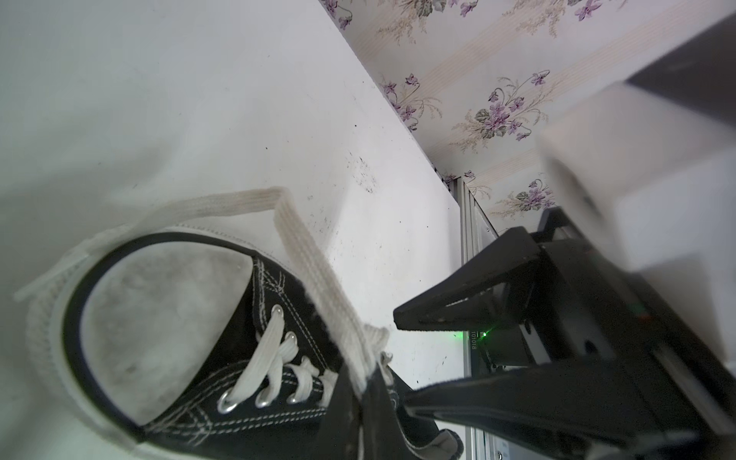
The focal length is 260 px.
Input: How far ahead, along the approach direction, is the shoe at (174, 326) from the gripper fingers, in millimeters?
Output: 7 mm
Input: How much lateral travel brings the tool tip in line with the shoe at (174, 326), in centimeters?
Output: left: 7 cm
